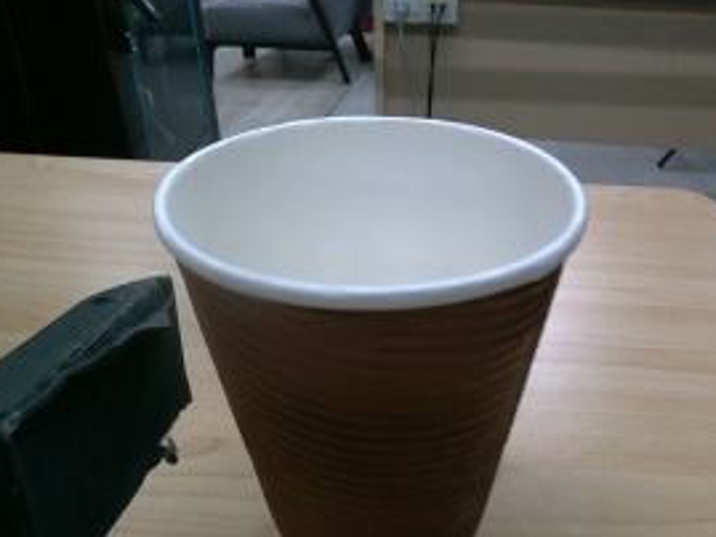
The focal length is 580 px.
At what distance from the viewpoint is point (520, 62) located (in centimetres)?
132.8

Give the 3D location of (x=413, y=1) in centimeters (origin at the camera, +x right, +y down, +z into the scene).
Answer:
(12.9, -60.9, 130.0)

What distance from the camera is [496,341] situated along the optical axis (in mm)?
99

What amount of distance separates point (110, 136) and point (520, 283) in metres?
1.503

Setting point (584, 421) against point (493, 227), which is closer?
point (493, 227)

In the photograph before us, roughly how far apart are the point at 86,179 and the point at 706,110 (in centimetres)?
138.9

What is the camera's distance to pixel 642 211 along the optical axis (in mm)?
349

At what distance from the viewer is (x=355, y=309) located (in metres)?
0.088

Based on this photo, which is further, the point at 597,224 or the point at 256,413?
the point at 597,224

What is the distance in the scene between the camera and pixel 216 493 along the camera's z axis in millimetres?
188

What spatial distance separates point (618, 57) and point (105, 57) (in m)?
1.159

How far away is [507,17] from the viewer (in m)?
1.285

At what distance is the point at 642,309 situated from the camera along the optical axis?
0.860 ft

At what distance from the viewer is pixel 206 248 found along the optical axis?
5.14 inches

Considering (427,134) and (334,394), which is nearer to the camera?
(334,394)

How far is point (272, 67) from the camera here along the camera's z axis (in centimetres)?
344.7

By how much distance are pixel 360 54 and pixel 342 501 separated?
11.790 ft

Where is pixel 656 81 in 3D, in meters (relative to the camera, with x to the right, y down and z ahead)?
(0.702, -0.442, 1.287)

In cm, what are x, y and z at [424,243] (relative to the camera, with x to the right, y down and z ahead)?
(1.9, -0.7, 16.2)

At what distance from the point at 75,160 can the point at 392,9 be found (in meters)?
1.062

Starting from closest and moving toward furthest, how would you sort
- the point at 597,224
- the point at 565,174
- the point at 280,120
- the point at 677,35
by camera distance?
the point at 565,174
the point at 597,224
the point at 677,35
the point at 280,120

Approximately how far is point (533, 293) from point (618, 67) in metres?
1.410

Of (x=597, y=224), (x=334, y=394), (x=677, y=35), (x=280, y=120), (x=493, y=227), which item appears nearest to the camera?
(x=334, y=394)
